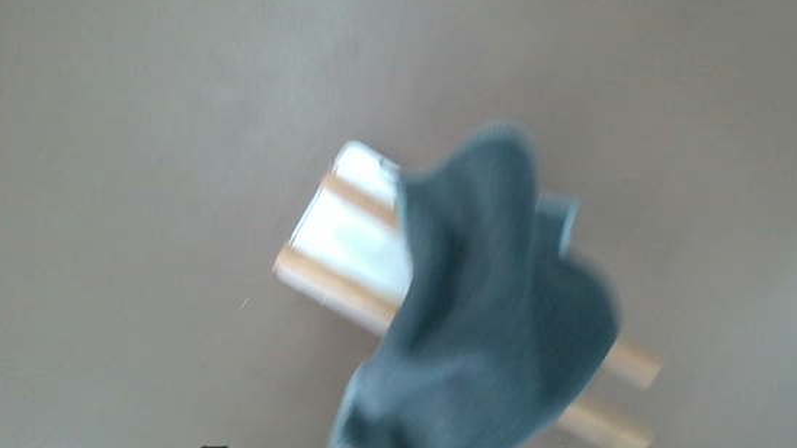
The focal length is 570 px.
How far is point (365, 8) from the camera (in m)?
0.394
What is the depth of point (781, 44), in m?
0.448
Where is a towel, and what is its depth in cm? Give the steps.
Position in the image: (473, 333)
Opposite edges: (406, 295), (608, 350)
Size in the image = √((608 - 406)² + (350 - 295)²) = 209 px
Actual size ≈ 11.2 cm
Distance from the camera = focal length × actual size / size in the image = 570 × 11.2 / 209 = 30.5 cm
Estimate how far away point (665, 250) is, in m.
0.455
